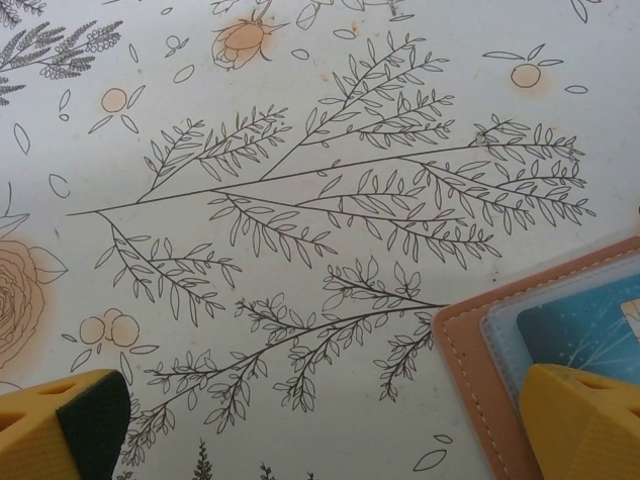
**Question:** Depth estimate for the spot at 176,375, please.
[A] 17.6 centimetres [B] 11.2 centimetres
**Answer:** [B] 11.2 centimetres

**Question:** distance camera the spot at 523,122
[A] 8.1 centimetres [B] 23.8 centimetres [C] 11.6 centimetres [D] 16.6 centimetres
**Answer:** [C] 11.6 centimetres

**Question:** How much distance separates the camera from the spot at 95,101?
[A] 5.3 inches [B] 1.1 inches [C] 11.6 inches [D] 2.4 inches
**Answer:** [A] 5.3 inches

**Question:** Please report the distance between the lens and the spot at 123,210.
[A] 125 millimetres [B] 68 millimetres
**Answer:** [A] 125 millimetres

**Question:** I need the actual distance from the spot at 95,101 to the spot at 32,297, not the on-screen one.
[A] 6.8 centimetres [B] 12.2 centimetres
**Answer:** [A] 6.8 centimetres

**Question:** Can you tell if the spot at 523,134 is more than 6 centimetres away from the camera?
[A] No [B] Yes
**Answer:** [B] Yes

